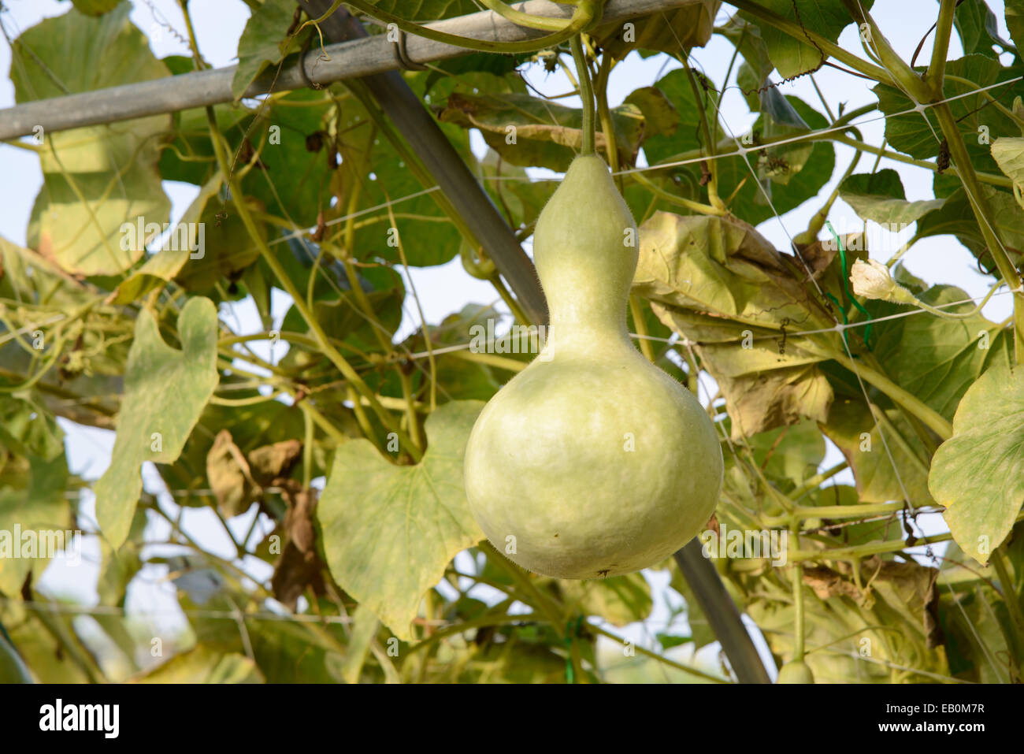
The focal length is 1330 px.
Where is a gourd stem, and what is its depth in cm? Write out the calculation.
Pixel: (584, 94)
Endpoints: (577, 34), (591, 154)
Span in the image = √((591 - 577)² + (154 - 34)²) = 121 px
Real span ≈ 7.6 cm
Distance from the camera = focal length · real span / span in the image = 1330 · 7.6 / 121 = 83.5 cm
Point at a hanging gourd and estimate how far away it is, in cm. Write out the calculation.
Pixel: (592, 411)
Endpoints: (580, 54), (592, 575)
Span in the image = √((592 - 580)² + (575 - 54)²) = 521 px
Real span ≈ 31.1 cm
Distance from the camera = focal length · real span / span in the image = 1330 · 31.1 / 521 = 79.4 cm
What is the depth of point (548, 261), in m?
0.882
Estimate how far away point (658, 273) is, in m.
1.120
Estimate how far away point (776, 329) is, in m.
1.160
